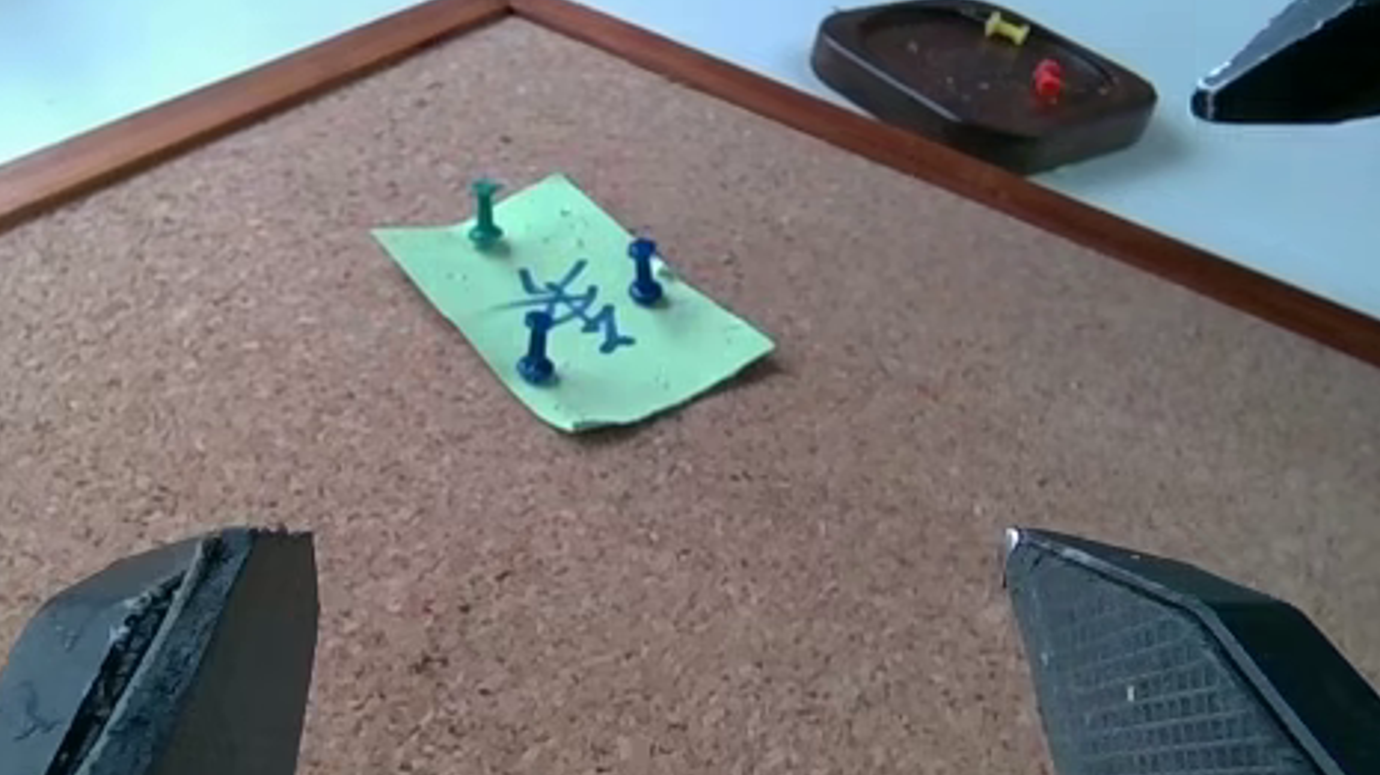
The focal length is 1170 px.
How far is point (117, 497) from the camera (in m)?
0.190
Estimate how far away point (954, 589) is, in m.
0.196
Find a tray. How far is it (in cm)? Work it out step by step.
Pixel: (915, 99)
Edges: (825, 17), (1134, 140)
Span in pixels = sqrt((1134 - 825)^2 + (140 - 17)^2) = 333 px
Actual span ≈ 10.1 cm
Depth = focal length * actual span / span in pixels = 1170 * 10.1 / 333 = 35.5 cm
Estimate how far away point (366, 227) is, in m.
0.258
